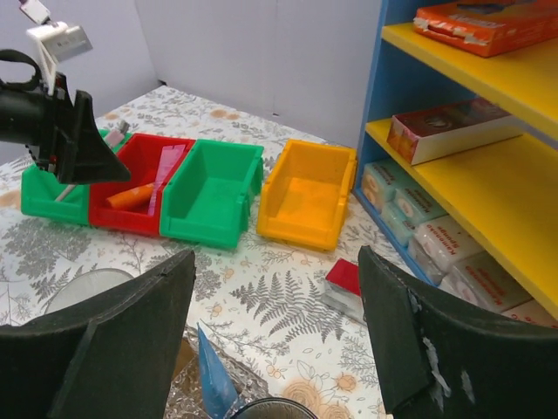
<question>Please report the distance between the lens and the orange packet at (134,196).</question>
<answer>Approx. 559 mm.</answer>
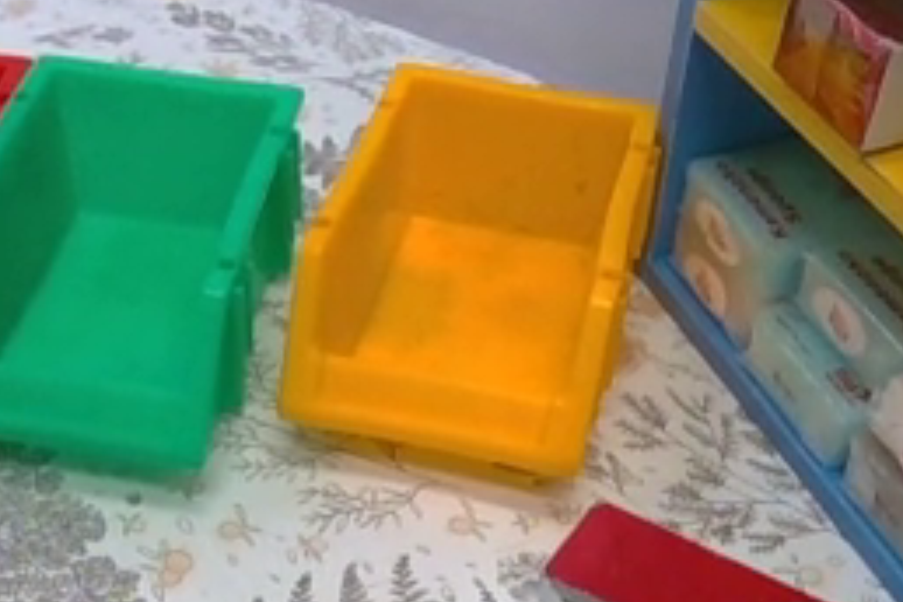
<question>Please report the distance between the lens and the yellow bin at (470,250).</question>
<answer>Approx. 646 mm.</answer>
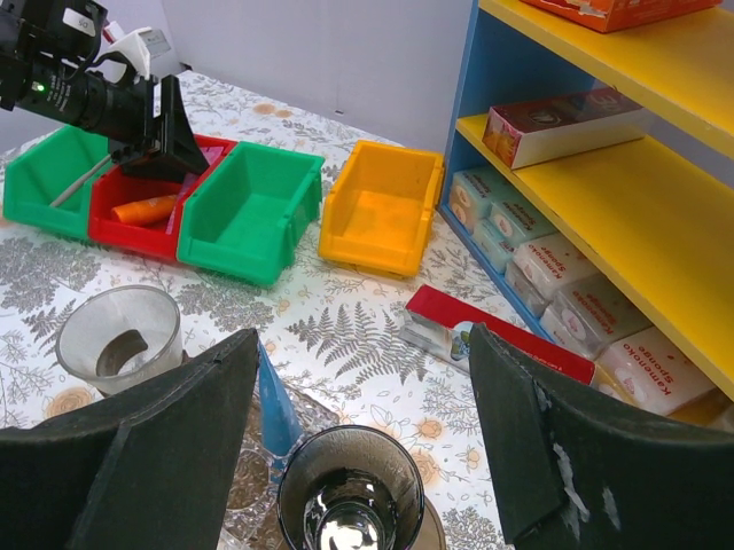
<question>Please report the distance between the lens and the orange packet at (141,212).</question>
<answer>Approx. 552 mm.</answer>
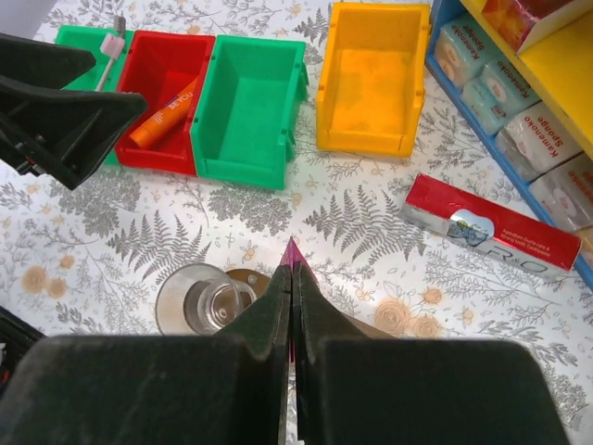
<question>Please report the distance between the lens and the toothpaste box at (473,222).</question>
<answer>Approx. 405 mm.</answer>
